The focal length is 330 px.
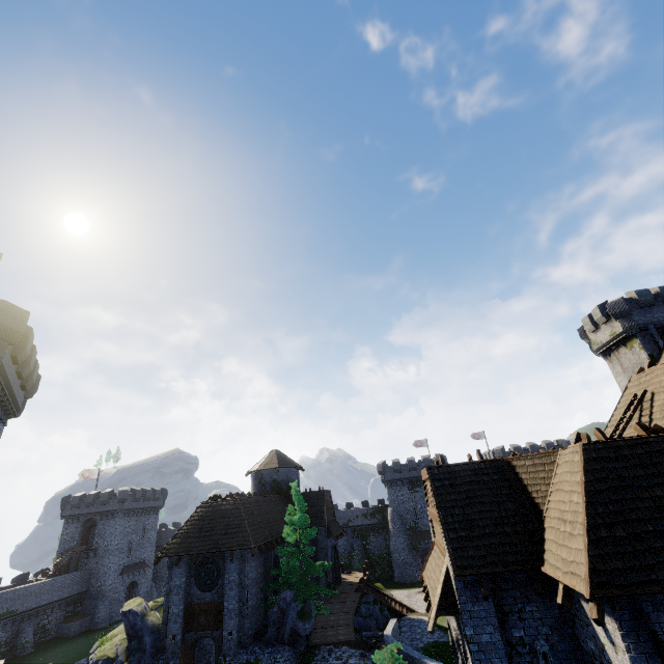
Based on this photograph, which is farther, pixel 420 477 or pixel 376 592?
pixel 420 477

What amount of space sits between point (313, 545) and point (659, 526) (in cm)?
3091

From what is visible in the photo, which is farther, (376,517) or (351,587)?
(376,517)

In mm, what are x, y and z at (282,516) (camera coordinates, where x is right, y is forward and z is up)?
(-4643, 31281, -17351)

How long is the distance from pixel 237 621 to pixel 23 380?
20.5m

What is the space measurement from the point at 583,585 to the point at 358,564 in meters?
56.1

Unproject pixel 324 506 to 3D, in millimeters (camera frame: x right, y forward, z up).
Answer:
(-803, 34281, -18051)

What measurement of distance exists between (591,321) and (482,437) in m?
35.6

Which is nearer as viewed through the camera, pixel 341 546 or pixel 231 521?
pixel 231 521

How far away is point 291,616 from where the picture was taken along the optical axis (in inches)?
804

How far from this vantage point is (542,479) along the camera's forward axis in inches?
458

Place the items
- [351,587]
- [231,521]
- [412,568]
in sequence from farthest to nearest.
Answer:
[412,568]
[351,587]
[231,521]

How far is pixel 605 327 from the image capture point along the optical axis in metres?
35.7

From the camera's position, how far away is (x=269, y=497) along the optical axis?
3169 centimetres

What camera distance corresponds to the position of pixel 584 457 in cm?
1000

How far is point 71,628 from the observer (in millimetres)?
43000

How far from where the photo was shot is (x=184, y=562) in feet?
75.2

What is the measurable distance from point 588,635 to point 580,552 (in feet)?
8.71

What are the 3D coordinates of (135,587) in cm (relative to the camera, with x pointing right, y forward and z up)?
(-3122, 5272, -4061)

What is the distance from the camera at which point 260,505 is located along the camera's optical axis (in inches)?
1124

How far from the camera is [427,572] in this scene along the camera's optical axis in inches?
566

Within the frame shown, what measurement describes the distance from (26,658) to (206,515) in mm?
35997

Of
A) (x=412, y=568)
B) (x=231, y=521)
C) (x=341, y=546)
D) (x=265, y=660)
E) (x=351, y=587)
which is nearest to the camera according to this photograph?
(x=265, y=660)
